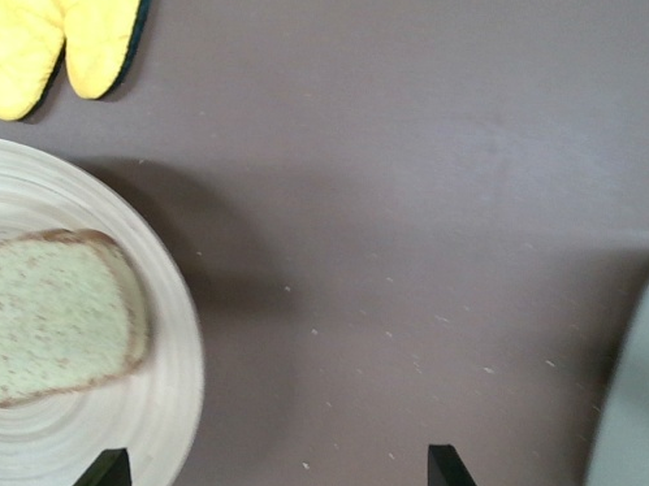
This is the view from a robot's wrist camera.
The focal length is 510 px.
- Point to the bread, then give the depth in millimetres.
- (31,334), 355 millimeters
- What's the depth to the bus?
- I'd need a view that shows the bus, and this one doesn't.
